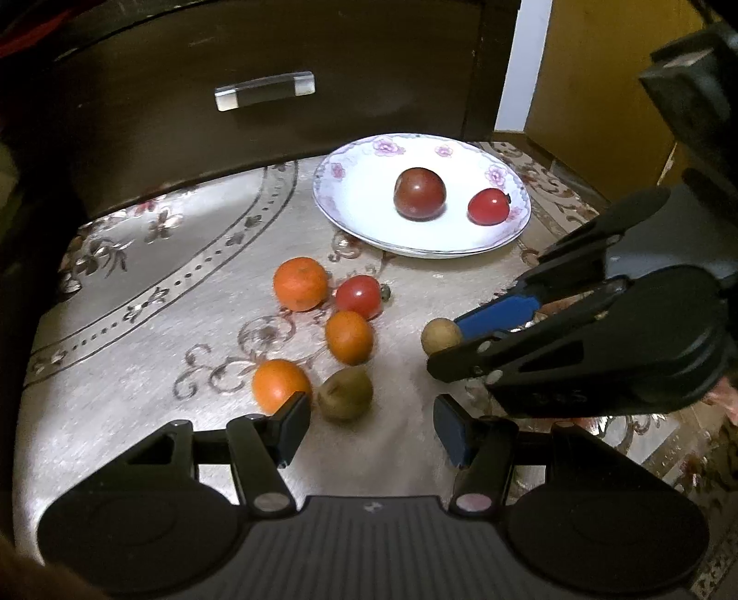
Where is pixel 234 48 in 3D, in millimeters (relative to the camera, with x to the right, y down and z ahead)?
(-120, -239, 212)

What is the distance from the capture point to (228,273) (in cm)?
24.3

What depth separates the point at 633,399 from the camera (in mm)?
69

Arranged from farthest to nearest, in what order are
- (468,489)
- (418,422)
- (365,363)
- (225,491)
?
(365,363) → (418,422) → (225,491) → (468,489)

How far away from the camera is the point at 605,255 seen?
0.12 meters

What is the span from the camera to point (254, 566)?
42mm

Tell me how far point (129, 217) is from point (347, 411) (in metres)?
0.30

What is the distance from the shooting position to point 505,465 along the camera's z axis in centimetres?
7.2

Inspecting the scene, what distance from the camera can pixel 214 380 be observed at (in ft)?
0.63

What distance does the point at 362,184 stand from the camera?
29.6 centimetres

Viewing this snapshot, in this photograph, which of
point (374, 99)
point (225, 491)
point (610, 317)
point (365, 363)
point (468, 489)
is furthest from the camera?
point (374, 99)

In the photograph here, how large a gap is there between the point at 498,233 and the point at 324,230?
14.2 centimetres

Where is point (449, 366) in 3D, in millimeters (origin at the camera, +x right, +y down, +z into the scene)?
(39, 23, 166)

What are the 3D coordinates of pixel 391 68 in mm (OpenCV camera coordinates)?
(21, -253, 276)

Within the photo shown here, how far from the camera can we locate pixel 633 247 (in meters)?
0.11

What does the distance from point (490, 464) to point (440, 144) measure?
32.3 centimetres

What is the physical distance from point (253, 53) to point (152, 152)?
137 millimetres

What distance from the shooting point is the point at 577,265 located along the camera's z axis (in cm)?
13.7

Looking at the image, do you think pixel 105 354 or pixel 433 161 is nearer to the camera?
pixel 105 354

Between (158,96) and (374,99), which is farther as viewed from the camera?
(374,99)

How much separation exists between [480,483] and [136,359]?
0.22m

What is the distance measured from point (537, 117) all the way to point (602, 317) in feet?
3.11

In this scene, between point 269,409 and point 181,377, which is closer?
point 269,409
